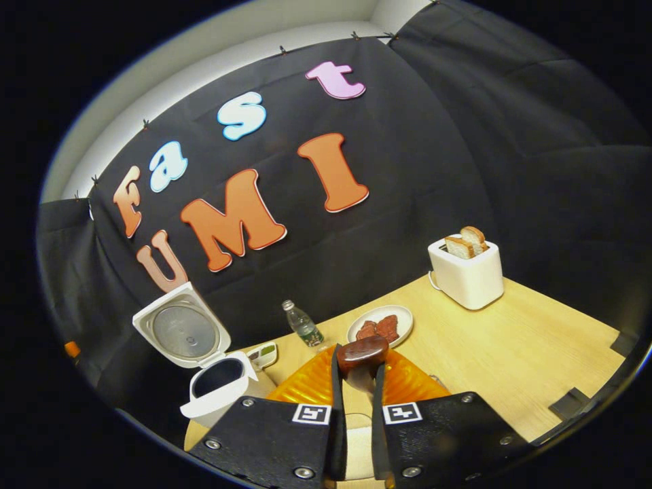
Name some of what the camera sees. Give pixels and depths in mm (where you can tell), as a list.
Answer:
- wooden table [529,354]
- white rice cooker [216,388]
- small bottle [302,325]: 548 mm
- wooden spoon [363,352]: 108 mm
- white toaster [466,274]: 397 mm

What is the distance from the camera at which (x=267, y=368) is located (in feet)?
1.980

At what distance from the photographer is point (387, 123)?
66.3cm

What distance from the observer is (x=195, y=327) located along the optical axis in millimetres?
468

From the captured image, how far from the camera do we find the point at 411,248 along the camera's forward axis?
0.760 m

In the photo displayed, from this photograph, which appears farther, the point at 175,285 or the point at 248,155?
the point at 175,285

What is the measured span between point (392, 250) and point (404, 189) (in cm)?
25.6

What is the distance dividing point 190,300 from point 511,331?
740 mm

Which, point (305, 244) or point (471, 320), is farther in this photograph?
point (305, 244)

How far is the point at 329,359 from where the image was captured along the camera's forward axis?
11.6cm

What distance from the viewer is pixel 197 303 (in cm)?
47.0

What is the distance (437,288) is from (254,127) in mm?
902

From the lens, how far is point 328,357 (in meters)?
0.118

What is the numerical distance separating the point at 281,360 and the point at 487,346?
2.007ft

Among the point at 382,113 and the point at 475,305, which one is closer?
the point at 475,305

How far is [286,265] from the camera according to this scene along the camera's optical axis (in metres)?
0.777

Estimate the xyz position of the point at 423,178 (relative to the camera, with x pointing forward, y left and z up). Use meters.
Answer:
(0.703, -0.347, 0.275)

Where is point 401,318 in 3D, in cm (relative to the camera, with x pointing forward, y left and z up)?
(55.7, -20.7, -23.9)
